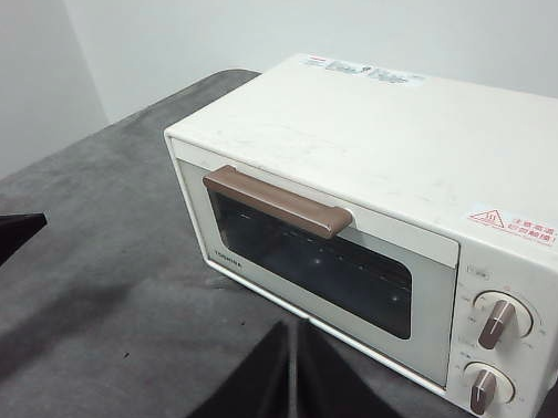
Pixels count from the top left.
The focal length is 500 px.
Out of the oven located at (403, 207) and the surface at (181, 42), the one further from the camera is the surface at (181, 42).
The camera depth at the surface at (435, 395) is 44 cm.
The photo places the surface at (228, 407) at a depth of 8 cm.
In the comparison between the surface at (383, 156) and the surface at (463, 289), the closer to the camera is the surface at (463, 289).
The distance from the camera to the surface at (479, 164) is 36 cm.
